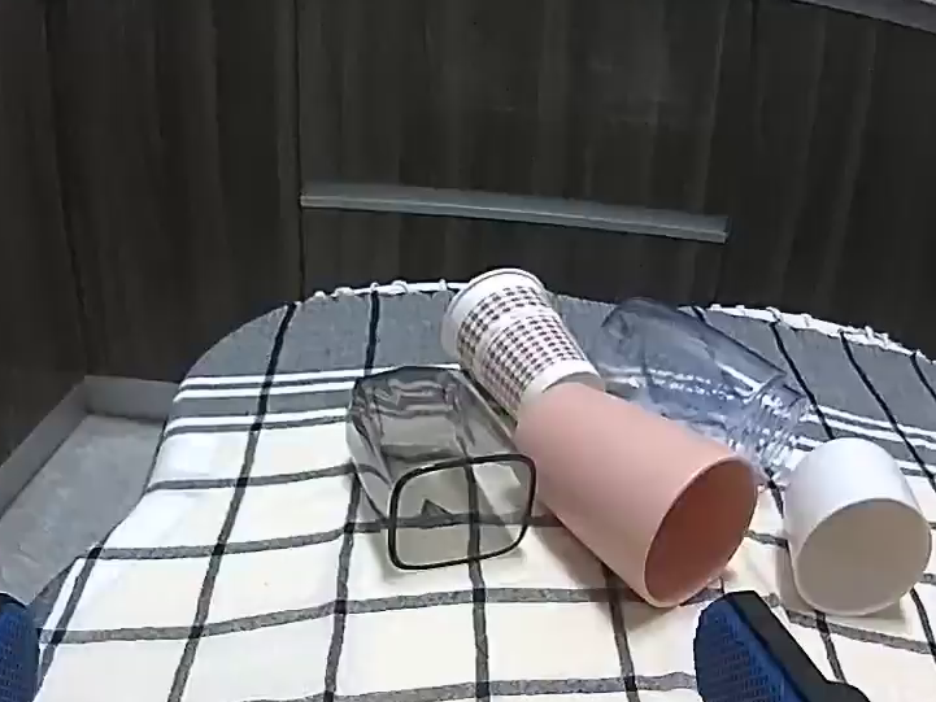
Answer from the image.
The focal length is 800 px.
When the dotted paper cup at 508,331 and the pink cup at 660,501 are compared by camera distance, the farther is the dotted paper cup.
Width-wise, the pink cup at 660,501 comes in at 6.5 cm.
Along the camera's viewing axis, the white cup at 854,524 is 29.5 cm out.
